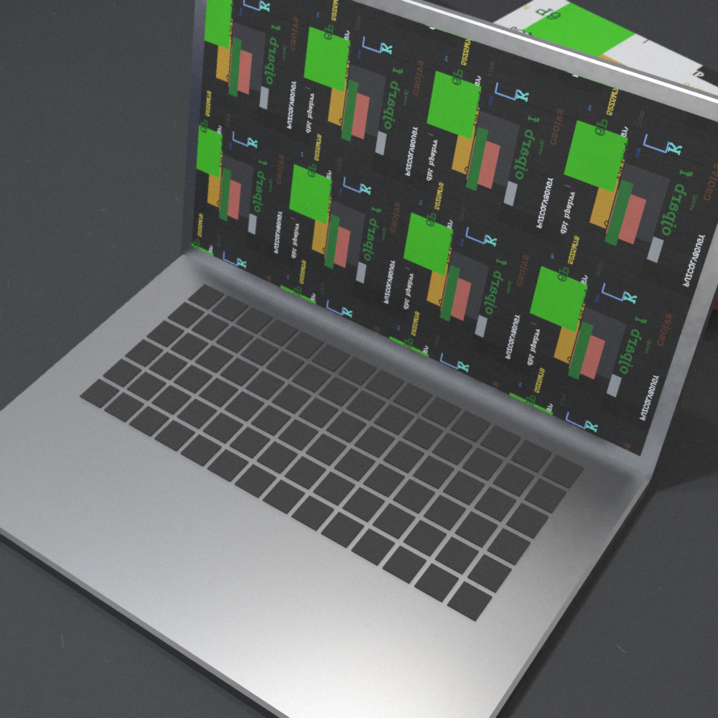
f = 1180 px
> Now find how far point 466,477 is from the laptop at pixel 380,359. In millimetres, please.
99
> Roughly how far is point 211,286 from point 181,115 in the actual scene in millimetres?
206
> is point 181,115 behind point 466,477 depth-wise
Yes
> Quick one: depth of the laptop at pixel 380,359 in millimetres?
686
